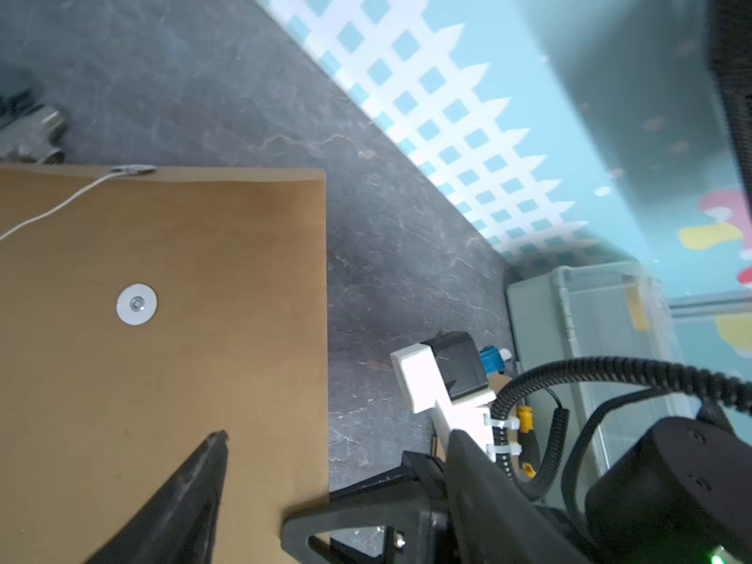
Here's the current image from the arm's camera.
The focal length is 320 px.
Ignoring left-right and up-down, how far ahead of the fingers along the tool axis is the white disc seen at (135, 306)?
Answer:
109 millimeters
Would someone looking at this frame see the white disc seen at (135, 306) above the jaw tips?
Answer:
yes
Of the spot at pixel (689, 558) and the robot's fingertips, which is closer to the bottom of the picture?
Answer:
the spot at pixel (689, 558)
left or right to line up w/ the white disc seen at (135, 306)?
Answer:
left
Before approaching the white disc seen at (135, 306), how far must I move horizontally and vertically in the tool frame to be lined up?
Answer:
left by 128 millimeters, down by 20 millimeters
